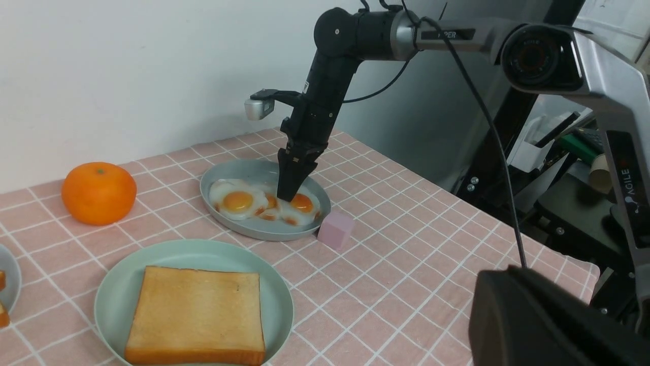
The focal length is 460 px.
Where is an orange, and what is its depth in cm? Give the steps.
Pixel: (98, 189)
Opposite edges: (99, 162), (99, 225)
Size in the image = 225 − 162 = 63 px
Real size ≈ 7.2 cm
Distance = focal length × real size ÷ size in the image = 460 × 7.2 ÷ 63 = 52.6 cm
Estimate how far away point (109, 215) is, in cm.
52.5
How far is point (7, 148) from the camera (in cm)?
51.9
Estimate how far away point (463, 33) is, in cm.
47.4
